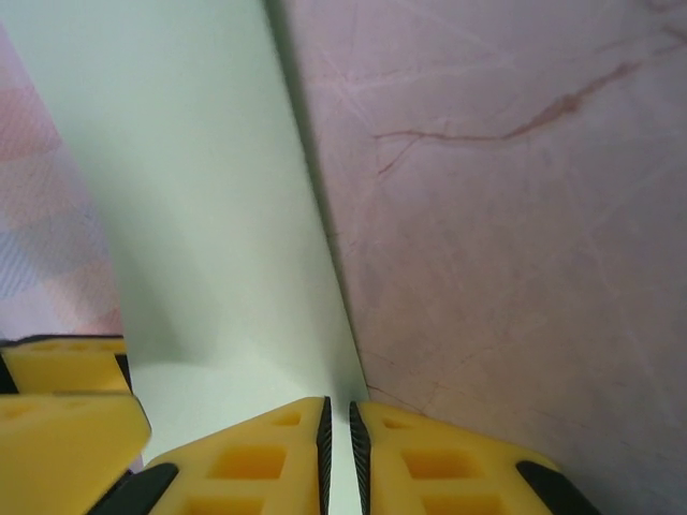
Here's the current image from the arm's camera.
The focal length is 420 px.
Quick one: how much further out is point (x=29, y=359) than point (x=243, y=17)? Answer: By about 82 millimetres.
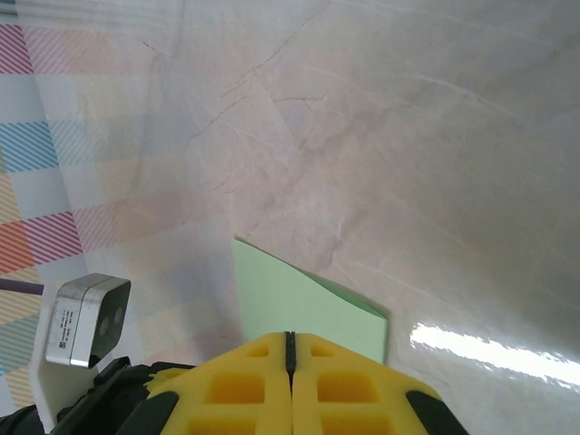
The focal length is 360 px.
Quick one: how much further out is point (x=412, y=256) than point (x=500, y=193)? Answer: By about 24 millimetres.
